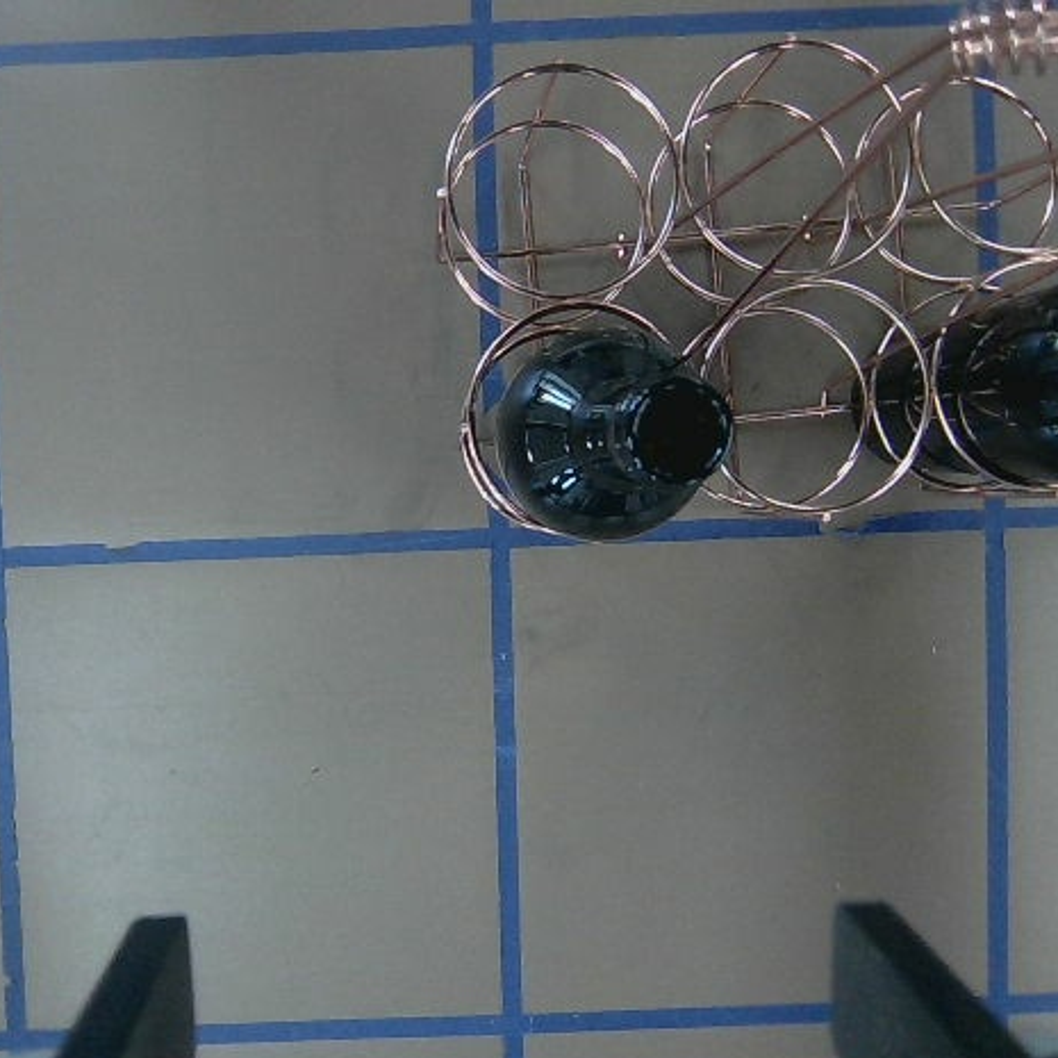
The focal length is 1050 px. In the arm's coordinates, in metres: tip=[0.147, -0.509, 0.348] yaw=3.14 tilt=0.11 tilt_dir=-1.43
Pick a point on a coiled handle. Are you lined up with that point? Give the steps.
Coiled handle: at (1004, 35)
Where the gripper would land: (466, 676)
Offset right in the image ~ 0.093 m
Offset up in the image ~ 0.149 m
Image right, in the arm's axes = (cos(yaw), sin(yaw)) = (cos(3.14), sin(3.14)) = (-1.000, 0.002)
Image up, in the arm's axes = (-sin(yaw), cos(yaw)) = (-0.002, -1.000)
Move = offset right * image right + offset up * image up = 0.093 * (-1.000, 0.002) + 0.149 * (-0.002, -1.000) = (-0.093, -0.149) m
New position = tip + move = (0.147, -0.509) + (-0.093, -0.149) = (0.054, -0.658) m
Distance to move = sqrt((-0.093)**2 + (-0.149)**2) = 0.176 m
Lined up (within 0.02 m)? 0.176 >= 0.02, so no
